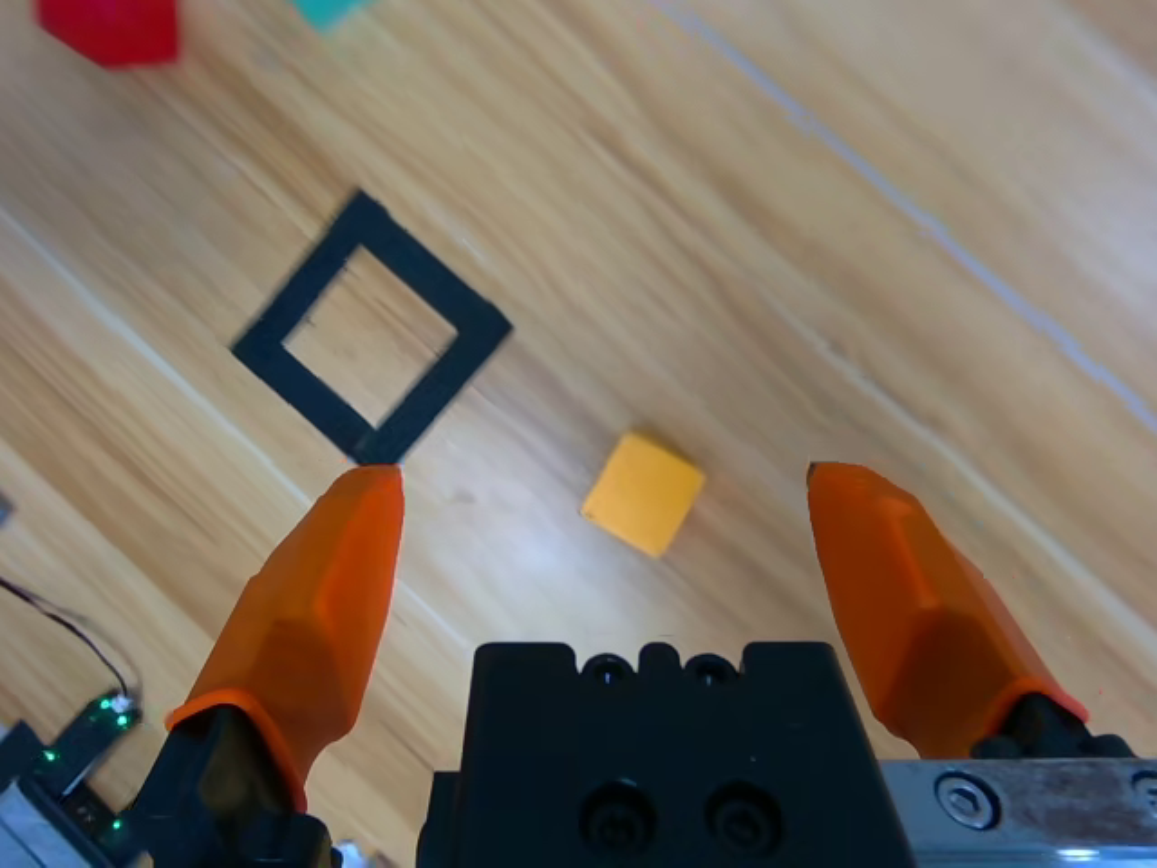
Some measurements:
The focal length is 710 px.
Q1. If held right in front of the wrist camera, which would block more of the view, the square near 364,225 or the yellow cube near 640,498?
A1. the square

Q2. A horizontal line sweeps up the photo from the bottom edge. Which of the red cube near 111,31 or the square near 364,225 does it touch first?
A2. the square

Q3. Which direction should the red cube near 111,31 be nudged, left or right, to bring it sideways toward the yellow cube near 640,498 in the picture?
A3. right

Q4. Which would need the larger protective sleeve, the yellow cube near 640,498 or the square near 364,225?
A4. the square

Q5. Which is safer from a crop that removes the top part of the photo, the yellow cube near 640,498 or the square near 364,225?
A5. the yellow cube

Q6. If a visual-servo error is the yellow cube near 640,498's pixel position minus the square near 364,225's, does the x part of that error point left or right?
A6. right

